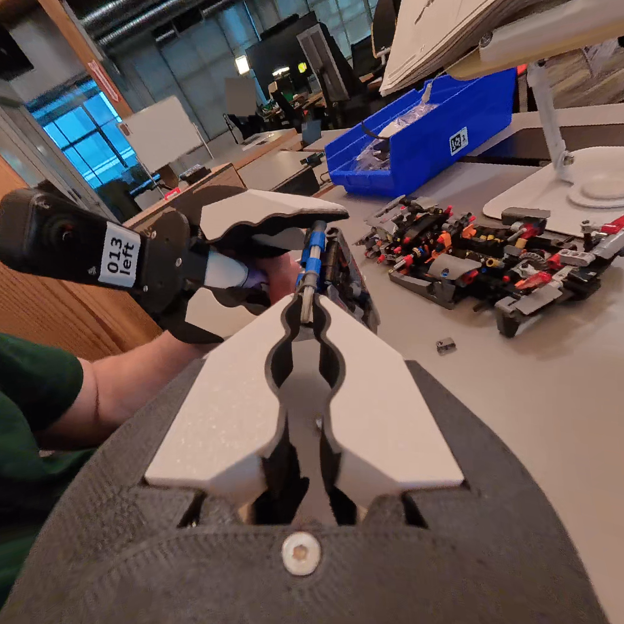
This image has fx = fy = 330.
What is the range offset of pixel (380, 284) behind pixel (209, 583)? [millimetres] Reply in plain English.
I'd say 367 millimeters.
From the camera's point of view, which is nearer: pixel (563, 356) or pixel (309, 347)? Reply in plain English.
It's pixel (563, 356).
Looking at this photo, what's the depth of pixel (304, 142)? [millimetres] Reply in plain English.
Around 1562 millimeters.
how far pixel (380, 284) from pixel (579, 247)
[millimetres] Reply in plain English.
193 millimeters
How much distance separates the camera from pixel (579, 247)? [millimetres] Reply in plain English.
About 315 millimeters.
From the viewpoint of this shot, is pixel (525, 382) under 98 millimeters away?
nope
